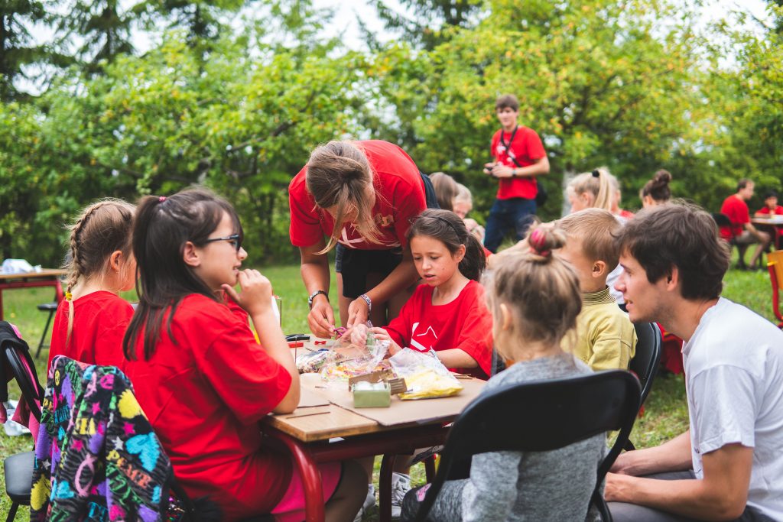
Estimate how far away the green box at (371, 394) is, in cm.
211.9
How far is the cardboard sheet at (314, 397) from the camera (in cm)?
223.8
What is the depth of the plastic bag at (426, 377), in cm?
230.5
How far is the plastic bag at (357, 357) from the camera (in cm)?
262.9
